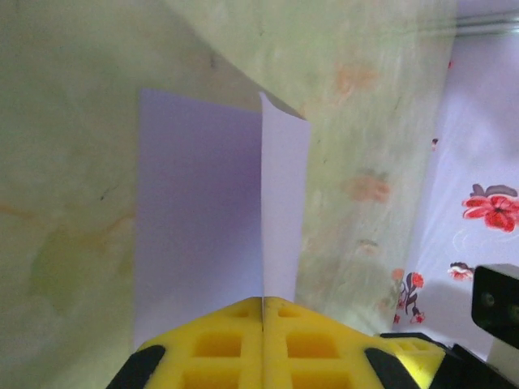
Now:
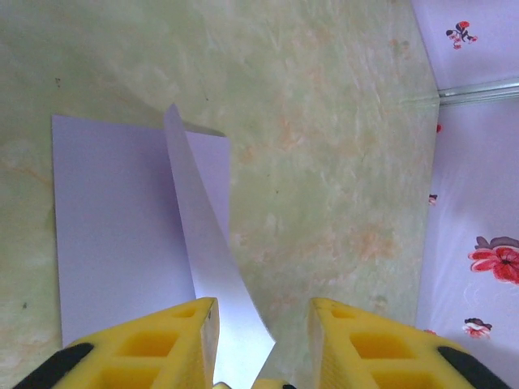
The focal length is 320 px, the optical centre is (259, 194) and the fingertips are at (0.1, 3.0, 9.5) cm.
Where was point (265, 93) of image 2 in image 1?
[324, 23]
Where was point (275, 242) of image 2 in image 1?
[318, 223]
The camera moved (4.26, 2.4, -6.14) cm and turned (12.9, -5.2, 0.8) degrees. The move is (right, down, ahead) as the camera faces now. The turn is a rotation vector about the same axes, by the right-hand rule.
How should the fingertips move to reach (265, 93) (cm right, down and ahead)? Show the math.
In image 1: (324, 23)
Lens distortion: small
Corrected for the turn = (324, 23) rotated by (-12.9, 5.2, -0.8) degrees = (346, 103)
Disparity in x = 346 − 265 = 81 px
Pixels from centre = 346 − 259 = 87 px
Depth = (focal length × move right − pixels from centre × move ahead) / disparity = (320 × 4.26 − 87 × (-6.14)) / 81 = (1363.2 − (-534.18)) / 81 = 1897.38 / 81 = 23.4 cm
Right of the camera = (x − centre x) × depth / focal length = (265 − 259) × 23.4 / 320 = 0.4 cm
Down from the camera = (y − centre y) × depth / focal length = (93 − 194) × 23.4 / 320 = -7.4 cm
From the fingertips = (right, down, depth) − fingertips = (0.4, -7.4, 23.4) − (0.1, 3.0, 9.5) = (0.3, -10.4, 13.9) cm
Between the fingers? no
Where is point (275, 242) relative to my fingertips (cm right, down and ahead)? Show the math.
In image 1: (318, 223)
Lens distortion: small
Corrected for the turn = (318, 223) rotated by (-12.9, 5.2, -0.8) degrees = (353, 299)
Disparity in x = 353 − 275 = 78 px
Pixels from centre = 353 − 259 = 94 px
Depth = (focal length × move right − pixels from centre × move ahead) / disparity = (320 × 4.26 − 94 × (-6.14)) / 78 = (1363.2 − (-577.16)) / 78 = 1940.36 / 78 = 24.9 cm
Right of the camera = (x − centre x) × depth / focal length = (275 − 259) × 24.9 / 320 = 1.2 cm
Down from the camera = (y − centre y) × depth / focal length = (242 − 194) × 24.9 / 320 = 3.7 cm
From the fingertips = (right, down, depth) − fingertips = (1.2, 3.7, 24.9) − (0.1, 3.0, 9.5) = (1.1, 0.7, 15.4) cm
Between the fingers? no
